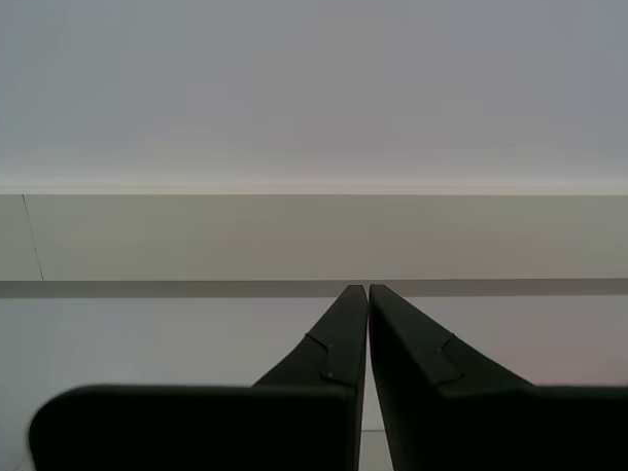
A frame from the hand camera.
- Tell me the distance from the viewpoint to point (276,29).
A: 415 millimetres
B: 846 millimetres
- A
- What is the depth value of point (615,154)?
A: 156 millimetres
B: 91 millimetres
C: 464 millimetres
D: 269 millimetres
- C
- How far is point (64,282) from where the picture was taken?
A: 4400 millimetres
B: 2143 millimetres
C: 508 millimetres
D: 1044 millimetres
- C
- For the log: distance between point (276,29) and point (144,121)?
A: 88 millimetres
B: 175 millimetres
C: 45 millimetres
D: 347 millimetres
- B
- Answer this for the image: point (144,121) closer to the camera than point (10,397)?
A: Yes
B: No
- A
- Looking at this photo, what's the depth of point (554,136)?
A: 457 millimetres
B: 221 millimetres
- A
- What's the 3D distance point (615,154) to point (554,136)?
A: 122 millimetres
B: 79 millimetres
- B
